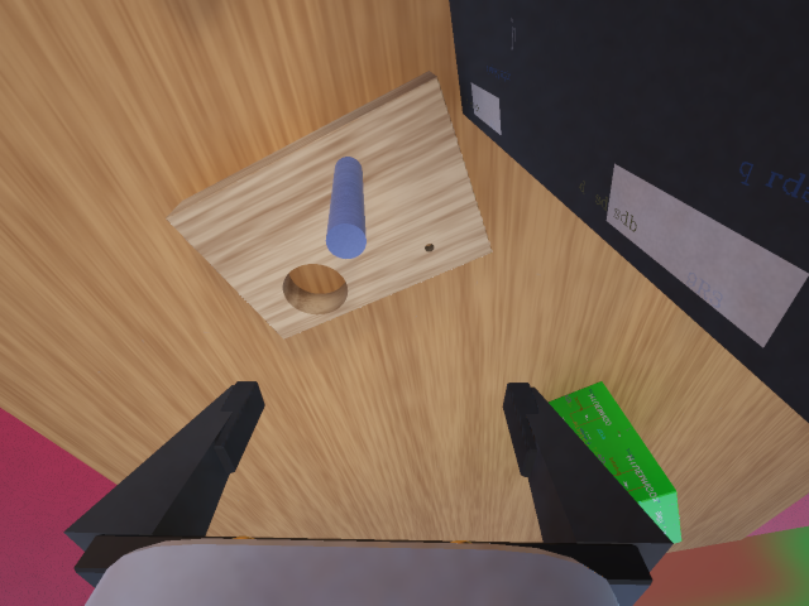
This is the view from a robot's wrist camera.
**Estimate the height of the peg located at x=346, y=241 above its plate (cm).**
6.6

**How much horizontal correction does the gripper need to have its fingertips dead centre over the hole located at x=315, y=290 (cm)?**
4.8

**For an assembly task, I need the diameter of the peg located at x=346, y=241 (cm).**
1.3

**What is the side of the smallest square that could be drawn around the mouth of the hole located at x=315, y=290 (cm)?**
3.6

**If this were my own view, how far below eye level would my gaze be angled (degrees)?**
50

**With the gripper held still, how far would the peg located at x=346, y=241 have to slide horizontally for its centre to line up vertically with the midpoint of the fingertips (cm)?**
3.4

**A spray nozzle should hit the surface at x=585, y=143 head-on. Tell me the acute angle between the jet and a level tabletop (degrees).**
0

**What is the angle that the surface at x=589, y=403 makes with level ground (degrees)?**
90

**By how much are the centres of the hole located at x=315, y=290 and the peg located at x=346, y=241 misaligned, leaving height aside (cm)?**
7.2

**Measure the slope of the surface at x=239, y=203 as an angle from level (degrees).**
0

